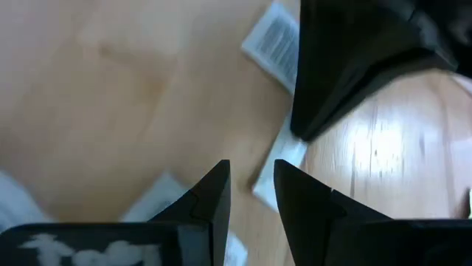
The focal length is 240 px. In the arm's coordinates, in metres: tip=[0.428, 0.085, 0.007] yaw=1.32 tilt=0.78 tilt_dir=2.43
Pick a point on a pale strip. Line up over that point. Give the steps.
Pale strip: pixel (267, 182)
Going straight down, the gripper lands at: (244, 177)
Error right in the image: about 0.014 m
Error up in the image: about -0.001 m
Image right, in the arm's axes = (cos(yaw), sin(yaw)) = (cos(1.32), sin(1.32)) = (0.248, 0.969)
Image up, in the arm's axes = (-sin(yaw), cos(yaw)) = (-0.969, 0.248)
Move = error right * image right + error up * image up = 0.014 * (0.248, 0.969) + (-0.001) * (-0.969, 0.248) = (0.004, 0.013) m
New position = tip + move = (0.428, 0.085) + (0.004, 0.013) = (0.432, 0.098) m
Distance to move = sqrt(0.004^2 + 0.013^2) = 0.014 m
Already lined up (within 0.02 m)? 0.014 < 0.02, so yes
